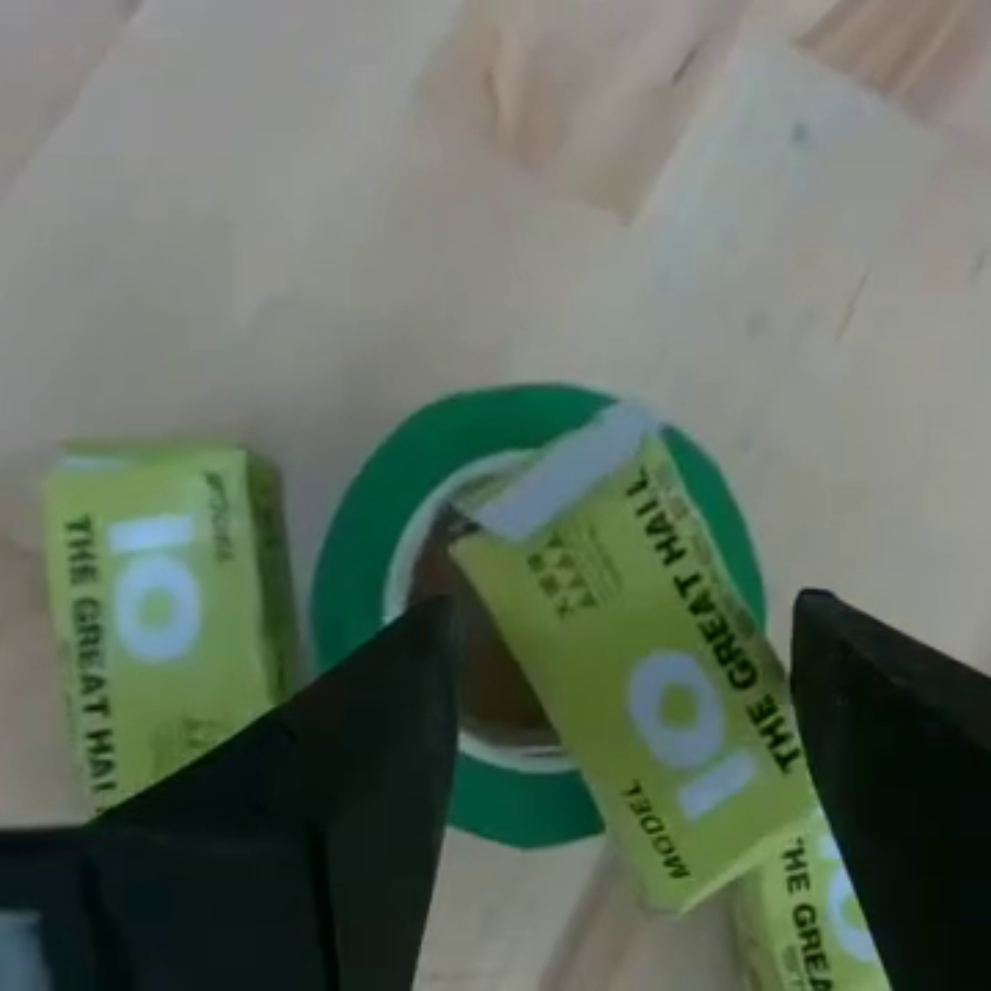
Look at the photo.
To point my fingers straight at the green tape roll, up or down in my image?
Down
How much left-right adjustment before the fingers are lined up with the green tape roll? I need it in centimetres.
Left by 1.6 centimetres
